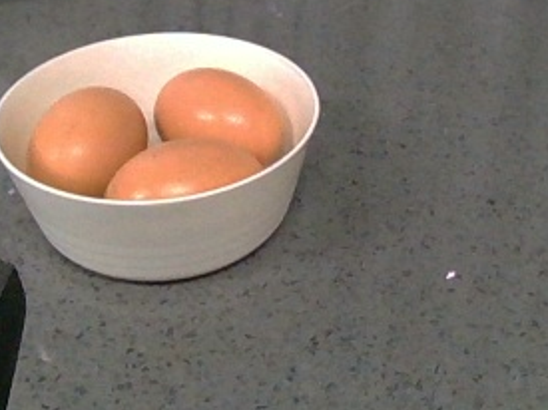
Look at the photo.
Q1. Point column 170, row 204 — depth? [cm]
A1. 24.2

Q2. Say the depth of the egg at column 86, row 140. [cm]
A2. 28.2

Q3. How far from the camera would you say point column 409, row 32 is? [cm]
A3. 44.1

